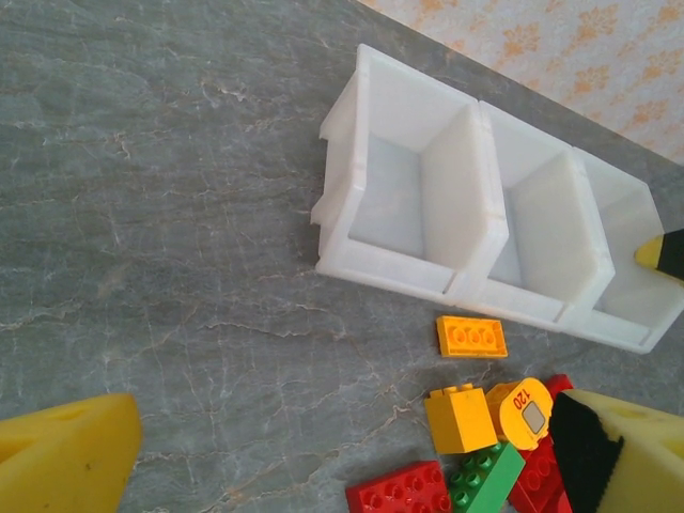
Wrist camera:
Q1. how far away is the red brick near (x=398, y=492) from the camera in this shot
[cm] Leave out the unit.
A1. 26.0

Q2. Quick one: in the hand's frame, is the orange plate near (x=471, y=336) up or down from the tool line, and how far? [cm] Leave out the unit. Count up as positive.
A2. -14.1

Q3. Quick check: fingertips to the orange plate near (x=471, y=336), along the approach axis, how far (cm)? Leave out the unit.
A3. 22.1

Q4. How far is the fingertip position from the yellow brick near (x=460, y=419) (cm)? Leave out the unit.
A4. 22.6

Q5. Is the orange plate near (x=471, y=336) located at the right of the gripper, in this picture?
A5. yes

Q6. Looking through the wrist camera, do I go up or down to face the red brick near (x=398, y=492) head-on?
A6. down

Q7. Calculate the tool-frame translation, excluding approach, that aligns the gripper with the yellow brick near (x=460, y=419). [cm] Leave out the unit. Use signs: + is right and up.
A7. 8.2, -15.4

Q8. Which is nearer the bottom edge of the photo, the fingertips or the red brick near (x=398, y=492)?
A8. the red brick near (x=398, y=492)

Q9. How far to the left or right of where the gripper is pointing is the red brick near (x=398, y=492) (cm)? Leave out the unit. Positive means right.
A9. 3.6

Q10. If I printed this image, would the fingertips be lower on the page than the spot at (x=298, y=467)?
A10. no

